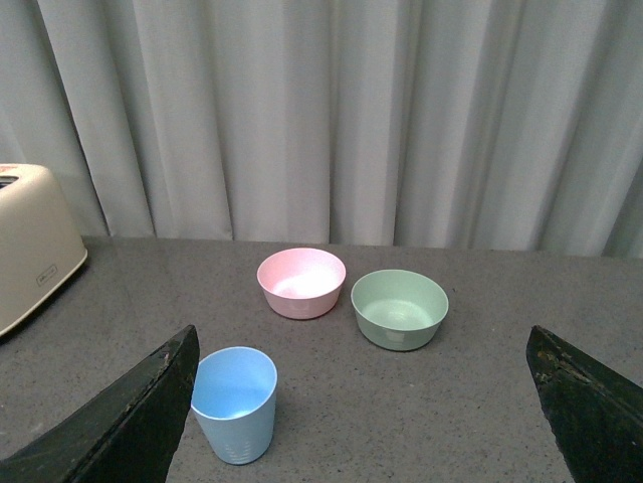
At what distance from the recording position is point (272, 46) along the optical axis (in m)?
0.54

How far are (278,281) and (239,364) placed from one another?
0.22 m

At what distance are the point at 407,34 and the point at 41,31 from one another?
1.674 ft

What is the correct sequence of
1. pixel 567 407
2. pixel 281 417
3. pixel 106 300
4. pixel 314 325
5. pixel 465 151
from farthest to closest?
1. pixel 465 151
2. pixel 106 300
3. pixel 314 325
4. pixel 281 417
5. pixel 567 407

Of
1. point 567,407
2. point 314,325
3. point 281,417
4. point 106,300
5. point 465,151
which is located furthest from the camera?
point 465,151

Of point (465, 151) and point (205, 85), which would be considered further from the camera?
point (465, 151)

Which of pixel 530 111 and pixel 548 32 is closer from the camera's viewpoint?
pixel 548 32

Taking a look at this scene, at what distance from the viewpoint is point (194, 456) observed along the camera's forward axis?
1.199ft

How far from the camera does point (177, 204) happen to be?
67.7 centimetres

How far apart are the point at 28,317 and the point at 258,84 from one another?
451 mm

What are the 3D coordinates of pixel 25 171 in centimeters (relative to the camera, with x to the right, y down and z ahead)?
(-41.4, -10.4, 55.2)

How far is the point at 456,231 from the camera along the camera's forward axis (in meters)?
0.70

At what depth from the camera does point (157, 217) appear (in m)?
0.71

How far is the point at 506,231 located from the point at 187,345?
0.70 m

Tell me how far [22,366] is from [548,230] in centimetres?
80.1

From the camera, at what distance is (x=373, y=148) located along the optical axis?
615 mm

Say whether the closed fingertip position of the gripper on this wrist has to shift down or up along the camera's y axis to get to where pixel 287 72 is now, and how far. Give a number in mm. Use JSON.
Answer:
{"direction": "up", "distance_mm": 263}

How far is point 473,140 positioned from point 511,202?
13.4 centimetres

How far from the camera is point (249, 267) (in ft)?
2.09

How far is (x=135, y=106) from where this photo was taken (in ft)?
2.02

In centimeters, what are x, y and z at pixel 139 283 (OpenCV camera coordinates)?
(-27.6, 5.6, 60.1)

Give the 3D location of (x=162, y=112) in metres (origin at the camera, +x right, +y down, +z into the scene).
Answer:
(-0.237, -0.198, 0.589)

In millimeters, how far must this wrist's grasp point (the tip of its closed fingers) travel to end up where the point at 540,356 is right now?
44

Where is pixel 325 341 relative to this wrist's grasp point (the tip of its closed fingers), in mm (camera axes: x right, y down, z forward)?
(-4, 95, 393)

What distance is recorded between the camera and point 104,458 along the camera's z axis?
6.4cm

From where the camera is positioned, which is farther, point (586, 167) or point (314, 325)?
point (586, 167)

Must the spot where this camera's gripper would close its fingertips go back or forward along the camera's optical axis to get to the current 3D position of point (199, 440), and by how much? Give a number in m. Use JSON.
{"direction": "forward", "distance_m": 0.279}
